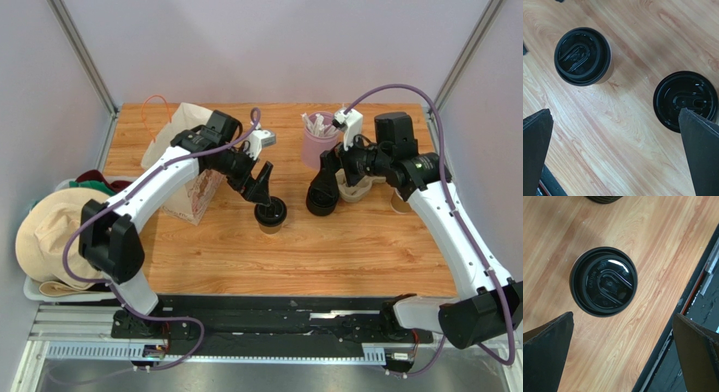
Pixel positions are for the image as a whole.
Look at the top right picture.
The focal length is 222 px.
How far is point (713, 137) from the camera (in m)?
0.095
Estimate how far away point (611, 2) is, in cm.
43.5
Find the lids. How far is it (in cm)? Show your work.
Position in the image: (685, 100)
Opposite edges: (654, 111), (714, 88)
Apparent span = sqrt((714 - 654)**2 + (111 - 88)**2) = 64 px
Physical span ~ 9.0 cm
Depth = focal length * physical span / apparent span = 222 * 9.0 / 64 = 31.2 cm
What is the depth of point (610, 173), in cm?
40.4
